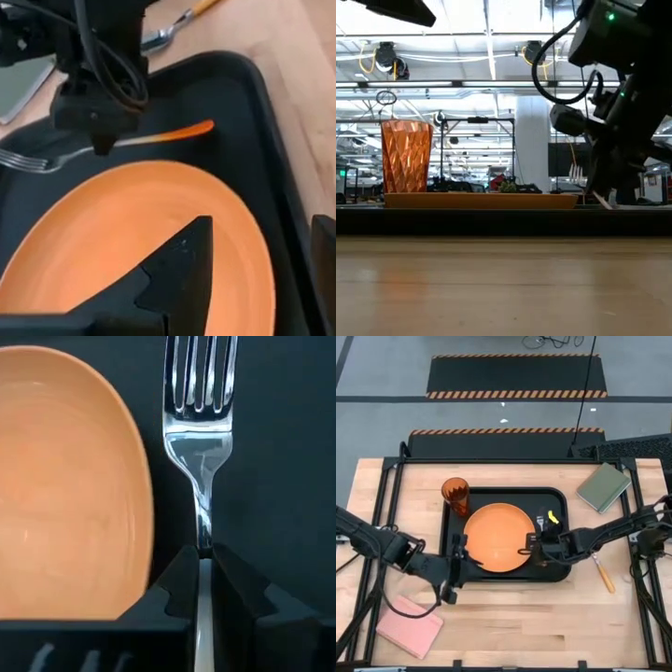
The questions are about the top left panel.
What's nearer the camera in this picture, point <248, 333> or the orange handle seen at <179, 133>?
Point <248, 333>
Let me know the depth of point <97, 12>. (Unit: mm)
217 millimetres
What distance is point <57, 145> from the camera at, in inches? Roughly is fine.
19 inches
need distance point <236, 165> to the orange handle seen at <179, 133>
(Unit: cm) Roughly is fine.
7 centimetres
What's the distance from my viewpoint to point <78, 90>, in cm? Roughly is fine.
26 centimetres
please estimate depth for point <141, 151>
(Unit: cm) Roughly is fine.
40 centimetres
